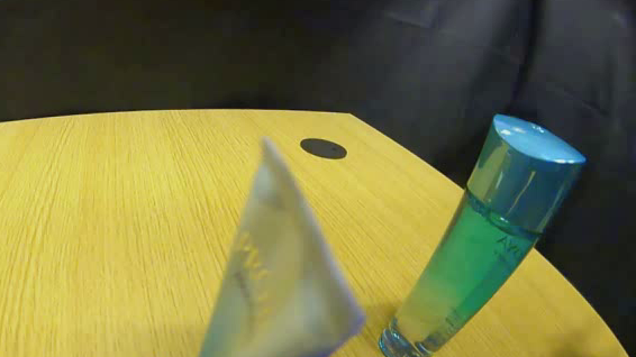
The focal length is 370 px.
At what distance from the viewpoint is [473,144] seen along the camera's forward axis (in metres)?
0.72

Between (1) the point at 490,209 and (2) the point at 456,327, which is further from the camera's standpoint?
(2) the point at 456,327

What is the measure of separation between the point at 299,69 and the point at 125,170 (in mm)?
283

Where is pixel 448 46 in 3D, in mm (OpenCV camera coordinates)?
(237, -255, 546)

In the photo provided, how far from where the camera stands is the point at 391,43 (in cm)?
49.5

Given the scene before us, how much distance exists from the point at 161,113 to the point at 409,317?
37.4 centimetres

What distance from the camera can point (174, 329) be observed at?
14.7cm

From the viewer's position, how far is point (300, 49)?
44.3 cm

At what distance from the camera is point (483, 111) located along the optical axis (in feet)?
2.21

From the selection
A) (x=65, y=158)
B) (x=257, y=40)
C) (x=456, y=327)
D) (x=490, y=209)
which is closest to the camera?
(x=490, y=209)

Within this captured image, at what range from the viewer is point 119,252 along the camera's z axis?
0.18m

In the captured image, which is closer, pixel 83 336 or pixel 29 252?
pixel 83 336

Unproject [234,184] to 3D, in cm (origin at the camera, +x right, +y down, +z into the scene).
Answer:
(-6.8, 0.5, 28.6)

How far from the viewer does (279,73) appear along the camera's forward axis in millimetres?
450

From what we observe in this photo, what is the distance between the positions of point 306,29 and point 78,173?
0.34m

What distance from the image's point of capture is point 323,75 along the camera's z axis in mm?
479

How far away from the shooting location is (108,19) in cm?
31.1

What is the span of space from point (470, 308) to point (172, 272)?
0.16m

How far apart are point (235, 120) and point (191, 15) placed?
156mm

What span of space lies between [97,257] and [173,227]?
0.06 metres

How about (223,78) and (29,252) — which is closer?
(29,252)

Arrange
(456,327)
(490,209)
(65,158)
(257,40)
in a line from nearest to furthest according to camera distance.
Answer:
1. (490,209)
2. (456,327)
3. (65,158)
4. (257,40)

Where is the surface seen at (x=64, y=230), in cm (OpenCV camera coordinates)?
(-16.1, 3.5, 18.4)
